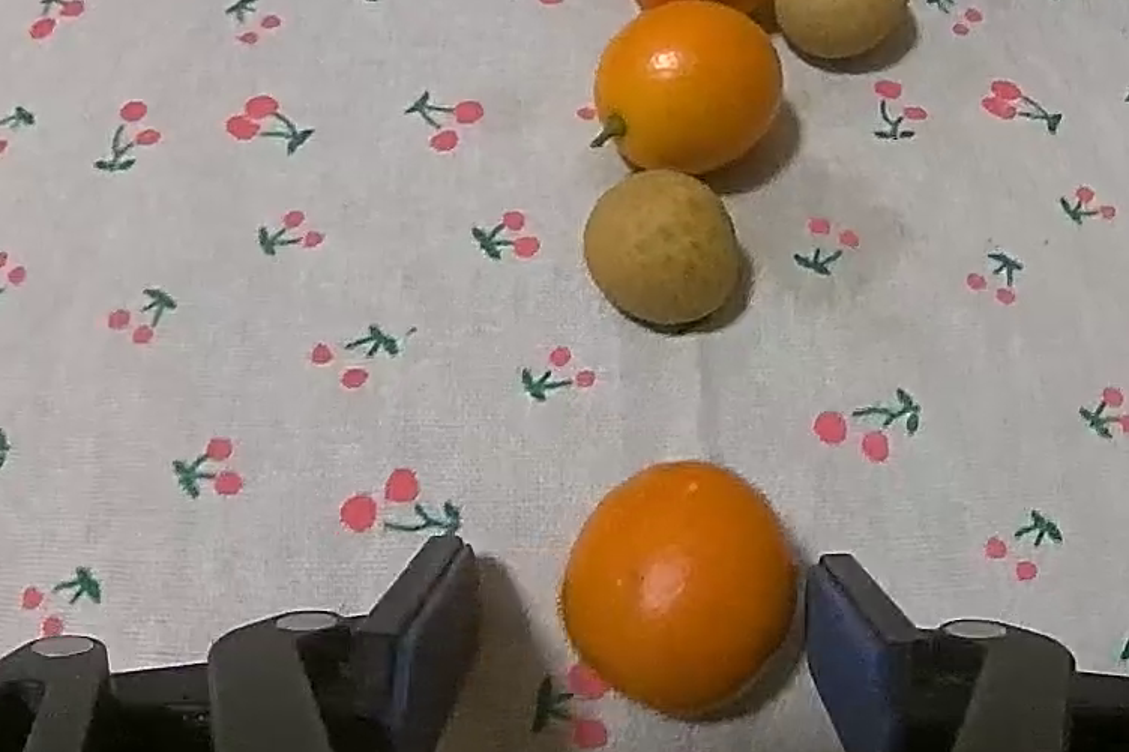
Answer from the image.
From the cherry-print cloth at (96, 245) to the orange at (680, 569): what is the 3D move in camera-relative left/right, up/down and forward/back? (Unit: centimeters) -> 11.1 cm to the right, 4.6 cm down and 5.9 cm back
Does the orange at (680, 569) measure more than 6 cm in width? -> no
